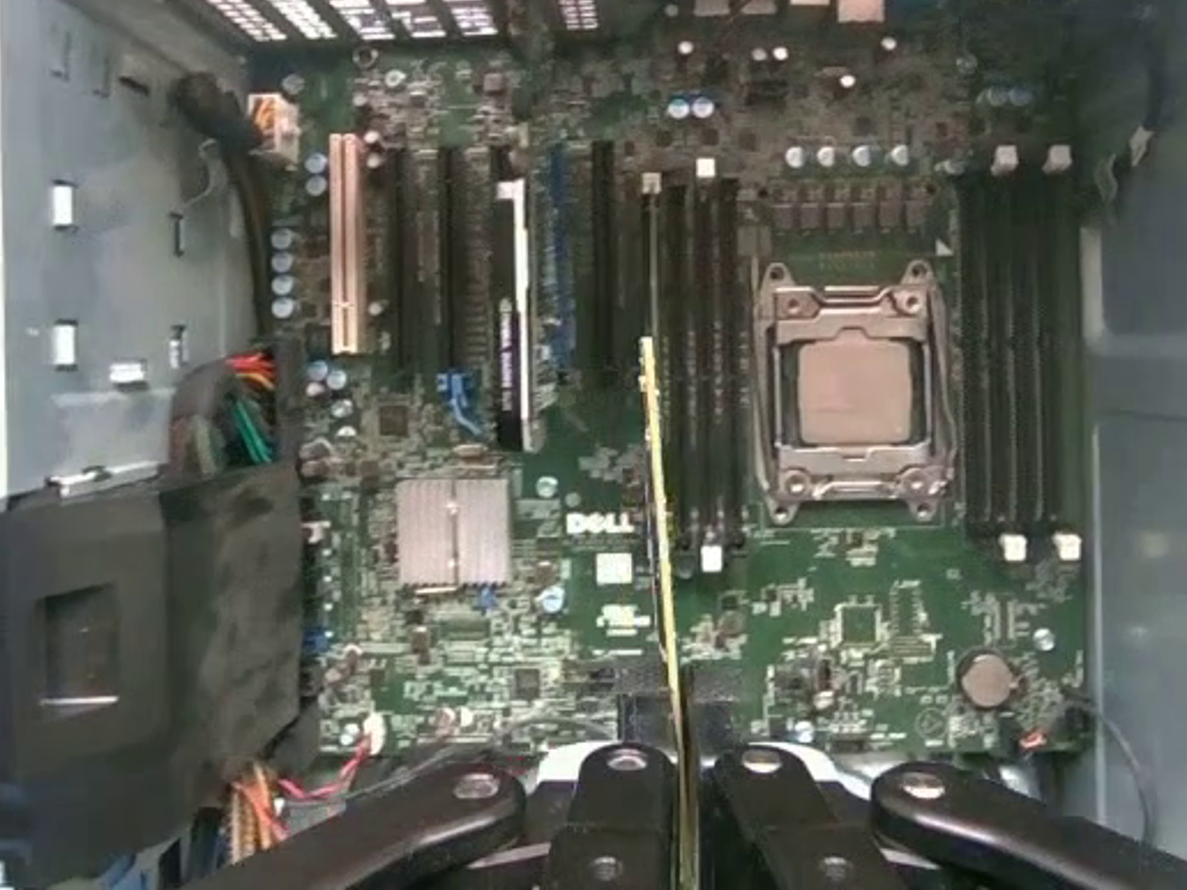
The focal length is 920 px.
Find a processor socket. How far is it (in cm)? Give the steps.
Pixel: (853, 388)
Edge pixels: (850, 287), (857, 499)
Size in the image = √((857 - 850)² + (499 - 287)²) = 212 px
True size ≈ 8.3 cm
Distance = focal length × true size / size in the image = 920 × 8.3 / 212 = 36.0 cm
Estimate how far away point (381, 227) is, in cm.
36.7
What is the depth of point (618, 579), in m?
0.365
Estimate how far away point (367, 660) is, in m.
0.368
